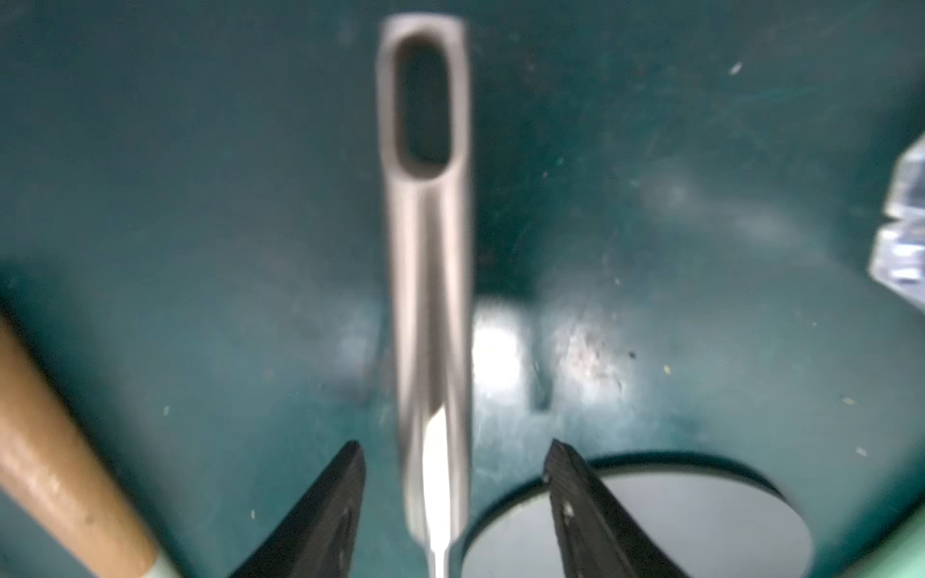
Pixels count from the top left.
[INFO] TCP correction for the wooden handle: 13.3 centimetres left; 5.6 centimetres down
